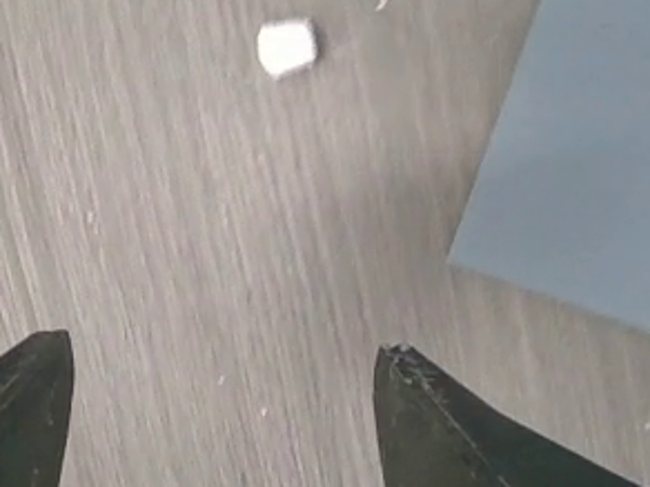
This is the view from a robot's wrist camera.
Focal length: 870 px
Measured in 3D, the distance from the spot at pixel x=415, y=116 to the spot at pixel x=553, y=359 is ninety-one millimetres.
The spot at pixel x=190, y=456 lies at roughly three hundred seventeen millimetres from the camera.
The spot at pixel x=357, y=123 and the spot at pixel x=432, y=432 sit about one hundred ninety-one millimetres from each other.
